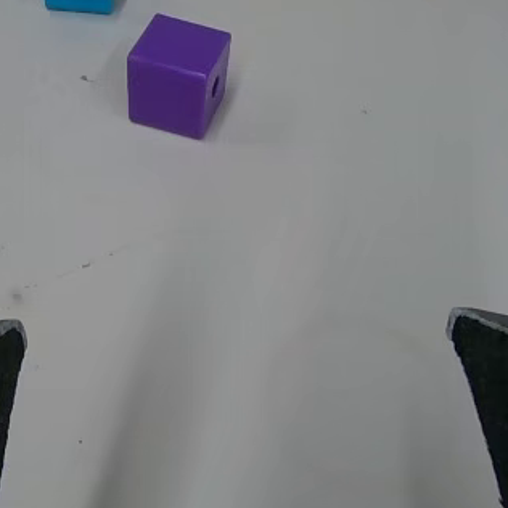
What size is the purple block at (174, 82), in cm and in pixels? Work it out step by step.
Real span ≈ 3.8 cm
Endpoints: (162, 127), (190, 23)
Span in pixels = sqrt((190 - 162)^2 + (127 - 23)^2) = 108 px
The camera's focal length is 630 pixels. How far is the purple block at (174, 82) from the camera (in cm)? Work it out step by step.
Depth = focal length * real span / span in pixels = 630 * 3.8 / 108 = 22.2 cm
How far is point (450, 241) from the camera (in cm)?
21.2
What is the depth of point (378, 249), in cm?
20.9
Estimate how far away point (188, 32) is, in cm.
22.3
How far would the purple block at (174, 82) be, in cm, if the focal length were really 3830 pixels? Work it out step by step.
Depth = focal length * real span / span in pixels = 3830 * 3.8 / 108 = 134.8 cm
